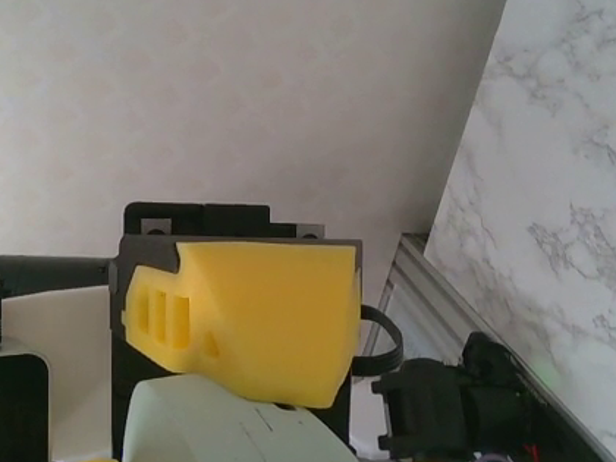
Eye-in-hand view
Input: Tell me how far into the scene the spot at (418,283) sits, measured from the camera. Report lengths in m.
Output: about 0.755m
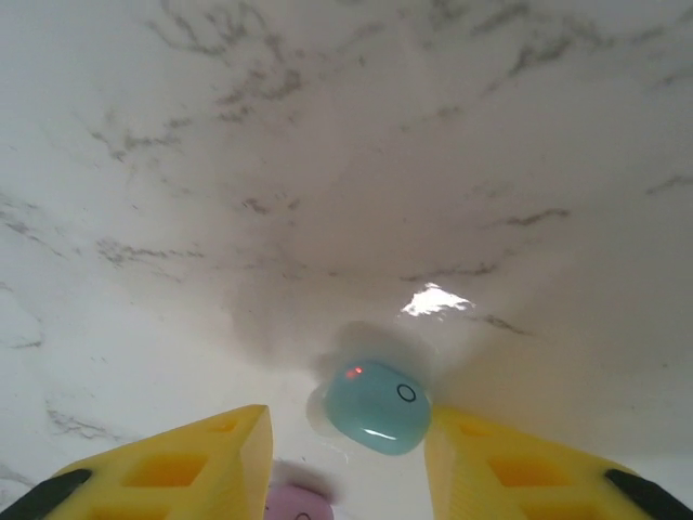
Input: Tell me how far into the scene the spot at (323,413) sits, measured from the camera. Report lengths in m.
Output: about 0.105m
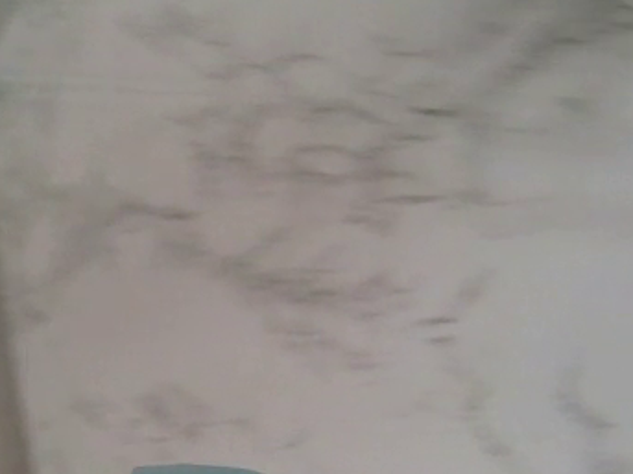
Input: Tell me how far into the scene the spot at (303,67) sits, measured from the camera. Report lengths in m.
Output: about 0.298m
